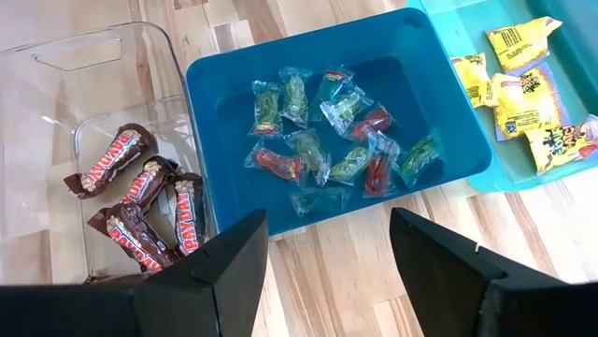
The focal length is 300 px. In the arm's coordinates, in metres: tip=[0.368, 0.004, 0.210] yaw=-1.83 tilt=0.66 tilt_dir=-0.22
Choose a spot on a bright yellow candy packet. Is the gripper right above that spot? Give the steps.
Bright yellow candy packet: at (519, 41)
Going straight down, the gripper lands at: (319, 247)
Offset right in the image ≈ 0.238 m
Offset up in the image ≈ 0.236 m
Image right, in the arm's axes = (cos(yaw), sin(yaw)) = (cos(-1.83), sin(-1.83)) = (-0.256, -0.967)
Image up, in the arm's axes = (-sin(yaw), cos(yaw)) = (0.967, -0.256)
Move = offset right × image right + offset up × image up = 0.238 × (-0.256, -0.967) + 0.236 × (0.967, -0.256) = (0.167, -0.291) m
Goal = tip + move = (0.368, 0.004) + (0.167, -0.291) = (0.535, -0.287) m
Distance to move = √(0.167² + (-0.291)²) = 0.336 m
Lined up (within 0.02 m)? 0.336 ≥ 0.02, so no
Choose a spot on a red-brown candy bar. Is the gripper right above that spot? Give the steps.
Red-brown candy bar: at (134, 140)
Going straight down, the gripper lands at: (319, 247)
Offset right in the image ≈ -0.197 m
Offset up in the image ≈ 0.106 m
Image right, in the arm's axes = (cos(yaw), sin(yaw)) = (cos(-1.83), sin(-1.83)) = (-0.256, -0.967)
Image up, in the arm's axes = (-sin(yaw), cos(yaw)) = (0.967, -0.256)
Move = offset right × image right + offset up × image up = -0.197 × (-0.256, -0.967) + 0.106 × (0.967, -0.256) = (0.153, 0.163) m
Goal = tip + move = (0.368, 0.004) + (0.153, 0.163) = (0.521, 0.167) m
Distance to move = √(0.153² + 0.163²) = 0.224 m
Lined up (within 0.02 m)? 0.224 ≥ 0.02, so no
